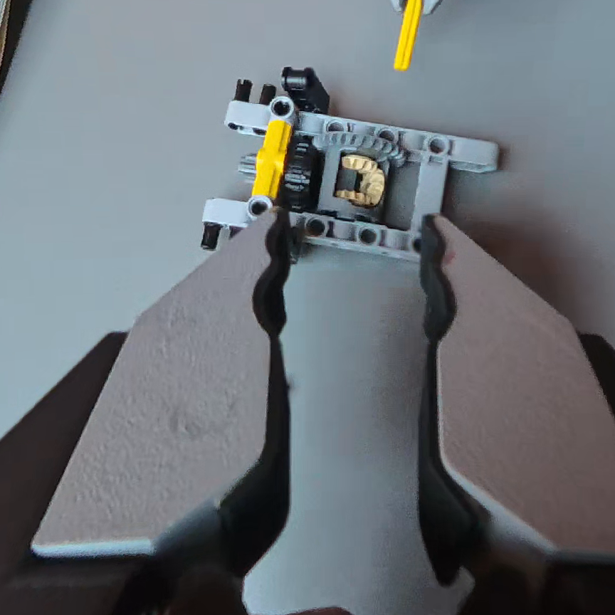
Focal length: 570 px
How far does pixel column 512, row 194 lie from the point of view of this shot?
7.0 inches

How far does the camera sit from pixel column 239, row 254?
4.5 inches

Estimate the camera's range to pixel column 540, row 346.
3.5 inches

